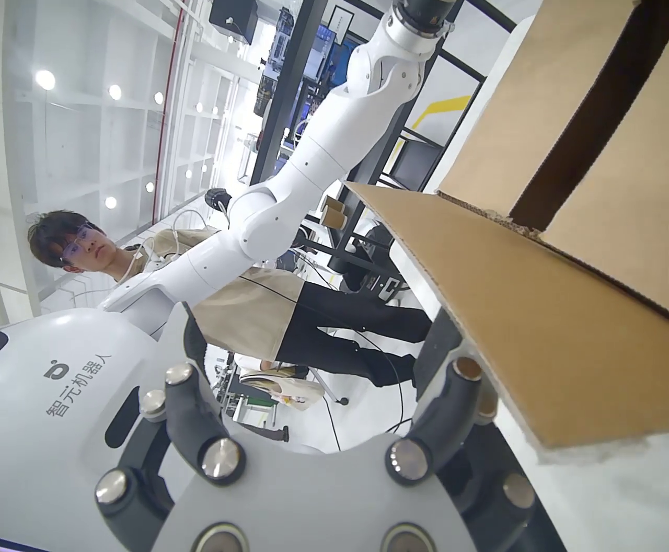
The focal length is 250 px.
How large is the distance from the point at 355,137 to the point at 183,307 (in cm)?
36.6

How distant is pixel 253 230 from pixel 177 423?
14.64 inches

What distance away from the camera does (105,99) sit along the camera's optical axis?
9.830 ft

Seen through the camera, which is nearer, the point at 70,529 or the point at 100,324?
the point at 70,529

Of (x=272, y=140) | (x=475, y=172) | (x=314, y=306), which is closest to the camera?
(x=475, y=172)

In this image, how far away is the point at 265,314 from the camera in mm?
916

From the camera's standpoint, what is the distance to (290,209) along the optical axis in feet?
1.376

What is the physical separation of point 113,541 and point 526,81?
0.565 m

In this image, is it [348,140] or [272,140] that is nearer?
[348,140]

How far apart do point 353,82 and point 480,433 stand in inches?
17.89

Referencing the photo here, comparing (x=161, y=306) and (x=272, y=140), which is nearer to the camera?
(x=161, y=306)

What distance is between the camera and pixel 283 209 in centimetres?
41.5

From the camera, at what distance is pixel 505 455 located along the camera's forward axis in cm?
7.2

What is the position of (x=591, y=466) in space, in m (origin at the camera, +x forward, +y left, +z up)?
(0.215, -0.254, -0.179)

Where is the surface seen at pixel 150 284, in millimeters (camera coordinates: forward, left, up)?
(419, 295, -13)

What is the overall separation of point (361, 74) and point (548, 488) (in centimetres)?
55.8

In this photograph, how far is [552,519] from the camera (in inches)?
9.00

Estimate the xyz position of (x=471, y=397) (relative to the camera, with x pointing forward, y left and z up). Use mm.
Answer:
(69, -40, -33)

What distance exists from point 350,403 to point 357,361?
933mm

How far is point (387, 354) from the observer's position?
46.43 inches

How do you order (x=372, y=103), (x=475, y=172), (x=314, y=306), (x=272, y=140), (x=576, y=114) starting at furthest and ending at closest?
1. (x=314, y=306)
2. (x=272, y=140)
3. (x=372, y=103)
4. (x=475, y=172)
5. (x=576, y=114)

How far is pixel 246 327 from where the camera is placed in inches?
35.51

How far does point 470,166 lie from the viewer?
10.10 inches
